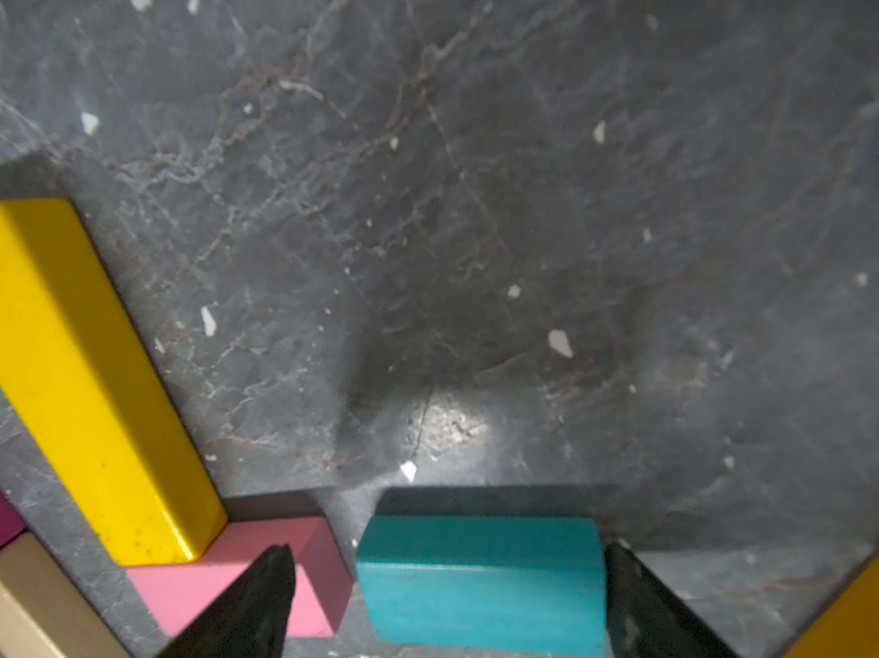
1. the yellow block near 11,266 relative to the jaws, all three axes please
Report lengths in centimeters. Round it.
Left 9 centimetres, up 7 centimetres, forward 2 centimetres.
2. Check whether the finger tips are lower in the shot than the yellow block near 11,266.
Yes.
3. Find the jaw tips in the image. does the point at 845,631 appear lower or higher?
The point at 845,631 is lower in the image.
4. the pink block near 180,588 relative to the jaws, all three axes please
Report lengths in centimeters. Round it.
Left 8 centimetres, down 2 centimetres, forward 1 centimetre.
